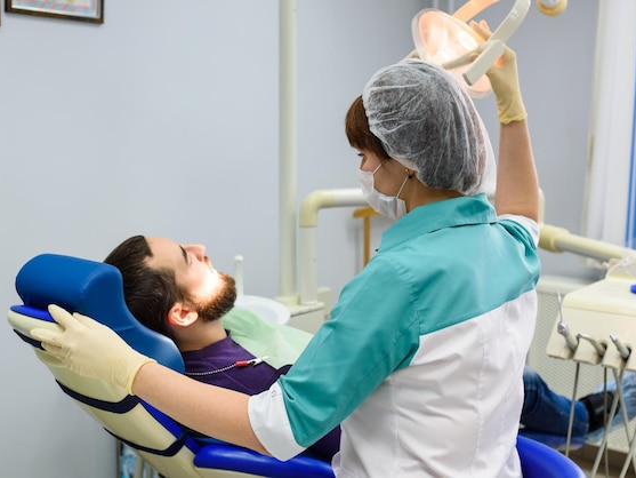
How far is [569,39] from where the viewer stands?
3.16 metres

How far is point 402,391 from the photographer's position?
119cm

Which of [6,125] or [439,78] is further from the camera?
[6,125]

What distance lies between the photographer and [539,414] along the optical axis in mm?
2072

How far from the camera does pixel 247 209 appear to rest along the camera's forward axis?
2.78 m

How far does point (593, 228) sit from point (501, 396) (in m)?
1.92

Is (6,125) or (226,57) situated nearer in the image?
(6,125)

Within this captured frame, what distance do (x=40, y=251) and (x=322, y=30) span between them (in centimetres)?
146

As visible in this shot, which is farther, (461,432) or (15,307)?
(15,307)

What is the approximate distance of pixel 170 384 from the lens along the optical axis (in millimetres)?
1210

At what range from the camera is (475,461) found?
1257mm

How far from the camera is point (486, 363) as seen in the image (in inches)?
47.8

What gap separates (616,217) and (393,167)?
1917 mm

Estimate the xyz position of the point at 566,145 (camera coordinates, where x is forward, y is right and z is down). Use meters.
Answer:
(3.20, 1.03, -0.38)

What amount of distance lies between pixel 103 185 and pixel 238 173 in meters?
0.57

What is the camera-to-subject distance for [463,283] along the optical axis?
116 cm

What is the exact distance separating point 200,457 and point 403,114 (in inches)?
30.7

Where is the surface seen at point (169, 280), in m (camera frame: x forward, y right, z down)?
(1.71, -0.33, 0.09)

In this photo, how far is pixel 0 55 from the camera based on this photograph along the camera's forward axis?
2.04 m

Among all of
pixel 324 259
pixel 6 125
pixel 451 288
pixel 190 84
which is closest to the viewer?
pixel 451 288

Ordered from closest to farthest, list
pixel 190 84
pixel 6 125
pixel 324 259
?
1. pixel 6 125
2. pixel 190 84
3. pixel 324 259

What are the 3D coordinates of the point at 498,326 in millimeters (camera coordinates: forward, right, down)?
(1229, 286, 139)

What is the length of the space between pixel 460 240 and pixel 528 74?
7.44 feet
